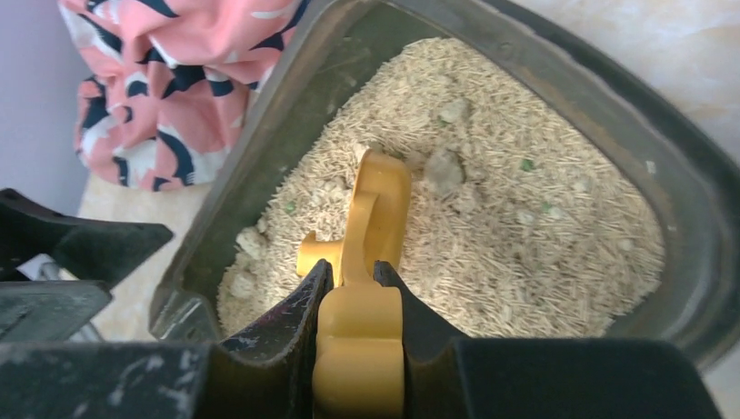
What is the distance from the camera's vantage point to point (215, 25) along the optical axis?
310mm

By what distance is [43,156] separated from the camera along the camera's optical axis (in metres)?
0.530

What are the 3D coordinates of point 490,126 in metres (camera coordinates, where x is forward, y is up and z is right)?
(0.249, 0.052, 0.076)

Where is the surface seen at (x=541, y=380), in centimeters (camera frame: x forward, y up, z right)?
(3.2, -1.4, 1.4)

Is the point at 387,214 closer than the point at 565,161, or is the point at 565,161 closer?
the point at 387,214

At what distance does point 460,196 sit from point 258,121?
132 millimetres

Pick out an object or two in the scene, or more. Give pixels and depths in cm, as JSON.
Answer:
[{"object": "litter", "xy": [527, 238], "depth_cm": 22.9}, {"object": "scoop", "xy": [373, 202], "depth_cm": 19.4}]

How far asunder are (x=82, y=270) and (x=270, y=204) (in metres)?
0.142

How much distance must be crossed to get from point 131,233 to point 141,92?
0.607 feet

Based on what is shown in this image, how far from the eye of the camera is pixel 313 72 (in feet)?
0.843

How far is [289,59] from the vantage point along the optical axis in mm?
215

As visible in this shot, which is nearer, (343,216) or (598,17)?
(598,17)

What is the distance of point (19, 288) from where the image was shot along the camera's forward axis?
0.188 meters

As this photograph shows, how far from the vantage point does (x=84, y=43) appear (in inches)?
16.96

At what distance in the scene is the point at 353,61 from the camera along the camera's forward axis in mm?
269

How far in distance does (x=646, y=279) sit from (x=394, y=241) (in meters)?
0.131

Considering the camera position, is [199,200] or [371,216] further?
[199,200]

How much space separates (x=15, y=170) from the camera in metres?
0.514
